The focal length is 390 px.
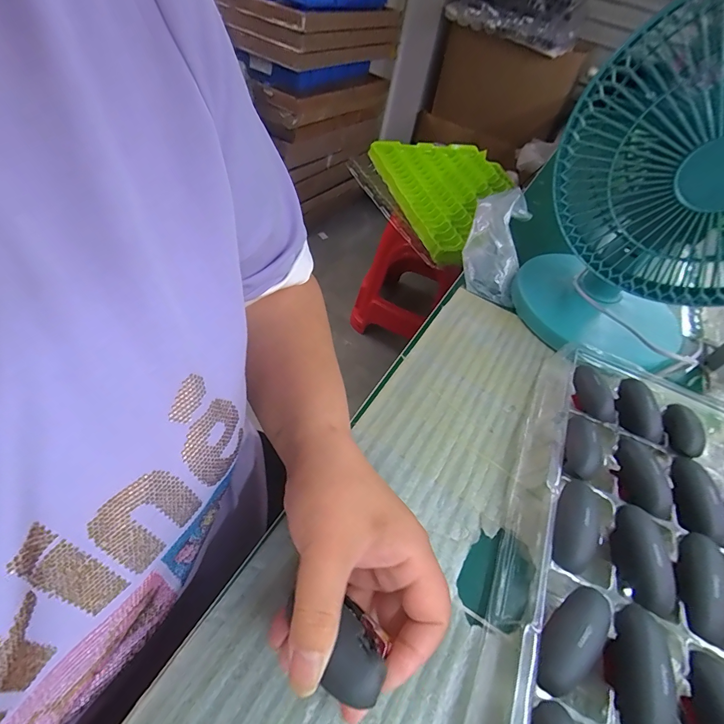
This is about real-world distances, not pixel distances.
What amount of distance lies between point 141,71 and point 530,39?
1.931m

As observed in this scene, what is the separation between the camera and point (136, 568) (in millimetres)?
189

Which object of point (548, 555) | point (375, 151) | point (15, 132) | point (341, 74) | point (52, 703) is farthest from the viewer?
point (341, 74)

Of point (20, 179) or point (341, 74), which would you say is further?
point (341, 74)

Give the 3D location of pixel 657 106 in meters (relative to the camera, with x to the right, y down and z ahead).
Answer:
(0.219, -0.189, 0.285)

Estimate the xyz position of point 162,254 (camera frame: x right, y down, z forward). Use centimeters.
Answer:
(-8.9, -4.8, 17.1)

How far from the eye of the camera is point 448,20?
5.214 ft

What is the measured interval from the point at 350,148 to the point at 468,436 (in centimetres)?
167.9

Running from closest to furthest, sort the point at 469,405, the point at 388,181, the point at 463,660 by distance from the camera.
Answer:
the point at 463,660 → the point at 469,405 → the point at 388,181

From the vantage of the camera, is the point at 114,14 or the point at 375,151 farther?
the point at 375,151

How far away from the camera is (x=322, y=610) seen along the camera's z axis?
0.180 metres

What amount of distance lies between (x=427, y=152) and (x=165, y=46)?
1270 mm

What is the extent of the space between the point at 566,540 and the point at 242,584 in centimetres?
21.8

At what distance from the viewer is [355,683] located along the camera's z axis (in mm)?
178

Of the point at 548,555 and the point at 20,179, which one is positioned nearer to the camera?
the point at 20,179

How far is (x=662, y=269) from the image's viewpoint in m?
0.385

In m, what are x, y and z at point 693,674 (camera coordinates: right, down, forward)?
(0.200, 0.189, 0.233)

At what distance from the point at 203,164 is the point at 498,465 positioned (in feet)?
0.994

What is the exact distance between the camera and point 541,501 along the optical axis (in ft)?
1.045

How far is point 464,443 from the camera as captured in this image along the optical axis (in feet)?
1.111

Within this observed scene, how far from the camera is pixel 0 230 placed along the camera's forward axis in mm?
127

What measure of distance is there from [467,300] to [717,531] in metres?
0.308

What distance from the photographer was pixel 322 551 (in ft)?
0.620
